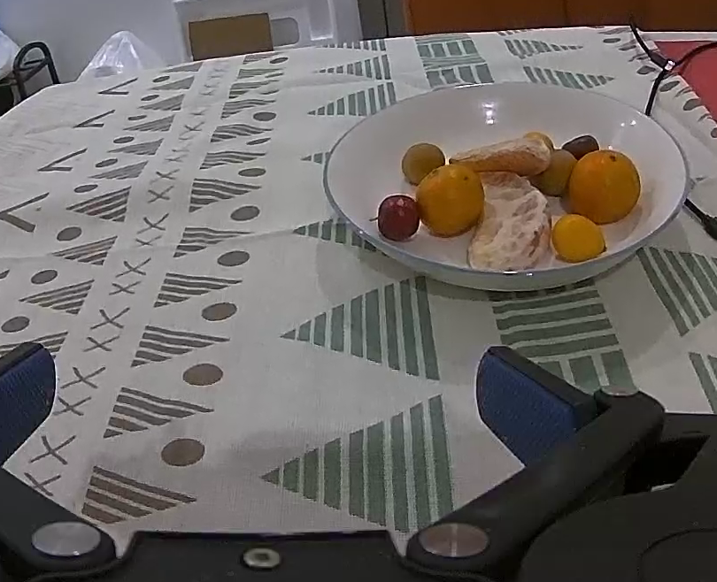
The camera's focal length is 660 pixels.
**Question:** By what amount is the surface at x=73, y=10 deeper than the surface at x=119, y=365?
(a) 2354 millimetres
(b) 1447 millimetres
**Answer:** b

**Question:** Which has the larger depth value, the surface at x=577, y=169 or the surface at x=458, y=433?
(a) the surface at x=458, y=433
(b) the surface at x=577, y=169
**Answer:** b

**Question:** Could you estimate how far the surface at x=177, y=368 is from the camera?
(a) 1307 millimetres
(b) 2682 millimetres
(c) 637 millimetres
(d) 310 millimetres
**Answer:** d

